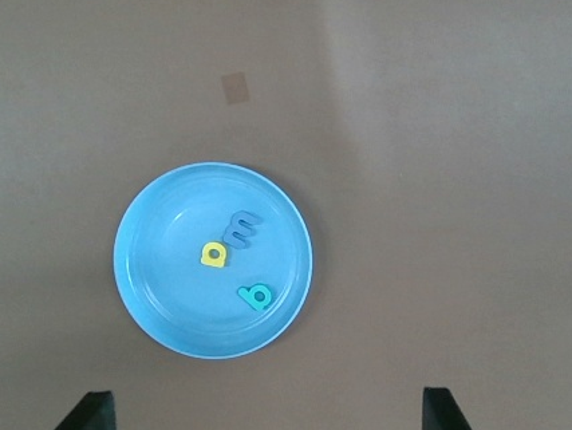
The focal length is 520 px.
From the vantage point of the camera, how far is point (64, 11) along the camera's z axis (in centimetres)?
52.2

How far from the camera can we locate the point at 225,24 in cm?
51.8

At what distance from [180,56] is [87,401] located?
0.435 m

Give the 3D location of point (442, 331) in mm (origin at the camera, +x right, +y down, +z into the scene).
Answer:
(165, 122, 543)

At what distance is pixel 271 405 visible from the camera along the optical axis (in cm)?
55.8

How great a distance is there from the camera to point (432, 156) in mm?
524

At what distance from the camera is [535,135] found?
0.518m

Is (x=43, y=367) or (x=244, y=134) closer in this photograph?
(x=244, y=134)

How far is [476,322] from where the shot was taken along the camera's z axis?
54.0 centimetres

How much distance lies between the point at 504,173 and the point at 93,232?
429 mm

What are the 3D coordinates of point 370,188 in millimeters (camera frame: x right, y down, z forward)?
(87, -28, 530)

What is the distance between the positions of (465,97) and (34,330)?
51.1 centimetres

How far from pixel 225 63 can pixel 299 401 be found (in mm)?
361

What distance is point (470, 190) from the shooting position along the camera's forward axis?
52.6 cm

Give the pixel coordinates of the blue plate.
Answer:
(215, 260)

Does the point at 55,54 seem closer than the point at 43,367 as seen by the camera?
Yes

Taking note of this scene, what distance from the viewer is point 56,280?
0.553 meters
